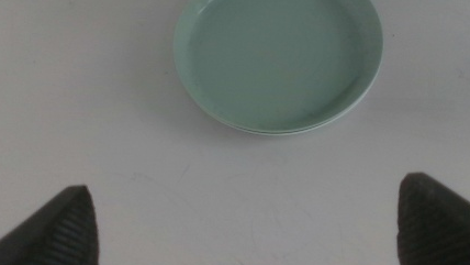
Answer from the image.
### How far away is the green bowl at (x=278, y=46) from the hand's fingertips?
14.3 in

